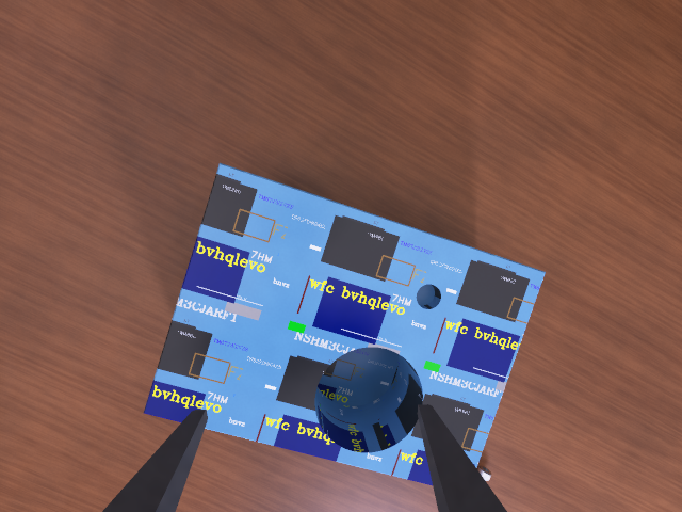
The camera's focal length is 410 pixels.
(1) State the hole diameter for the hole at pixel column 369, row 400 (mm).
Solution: 43 millimetres.
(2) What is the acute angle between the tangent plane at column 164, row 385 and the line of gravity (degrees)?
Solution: 90°.
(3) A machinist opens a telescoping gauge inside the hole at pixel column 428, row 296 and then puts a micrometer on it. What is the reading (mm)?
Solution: 10 millimetres.
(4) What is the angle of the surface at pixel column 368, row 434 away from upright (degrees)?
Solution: 0°.
